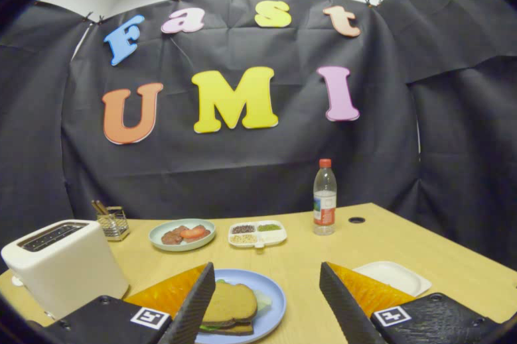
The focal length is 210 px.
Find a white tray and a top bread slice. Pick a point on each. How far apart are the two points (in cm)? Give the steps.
White tray: at (269, 238), depth ~ 54.1 cm
Top bread slice: at (233, 305), depth ~ 23.6 cm
Offset across the image ~ 4.5 cm
Depth offset = 54.1 - 23.6 = 30.5 cm
Total distance = sqrt(offset across the image**2 + depth offset**2) = sqrt(4.5**2 + 30.5**2) = 30.8 cm
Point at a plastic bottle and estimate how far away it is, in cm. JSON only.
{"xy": [324, 189], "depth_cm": 54.0}
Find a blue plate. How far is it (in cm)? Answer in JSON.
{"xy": [236, 276], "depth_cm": 34.5}
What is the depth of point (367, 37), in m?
0.83
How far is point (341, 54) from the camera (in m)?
0.86
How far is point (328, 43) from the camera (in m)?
0.85
